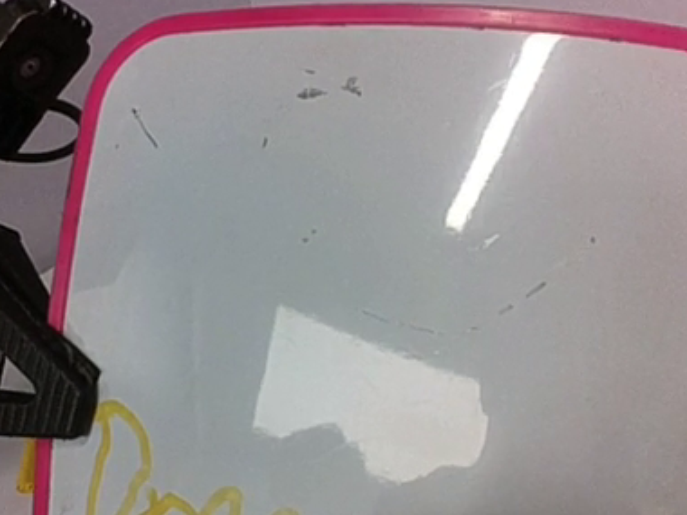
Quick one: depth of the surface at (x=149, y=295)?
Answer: About 15.3 centimeters
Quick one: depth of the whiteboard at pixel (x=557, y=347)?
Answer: About 12.3 centimeters
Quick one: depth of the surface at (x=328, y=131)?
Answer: About 14.3 centimeters
